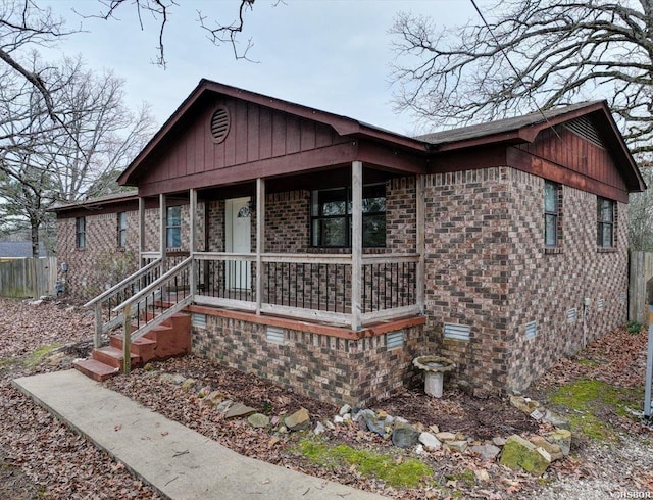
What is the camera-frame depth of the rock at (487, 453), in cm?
450.4
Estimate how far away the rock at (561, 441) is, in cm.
473.8
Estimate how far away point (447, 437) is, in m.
4.84
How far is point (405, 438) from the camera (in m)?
4.77
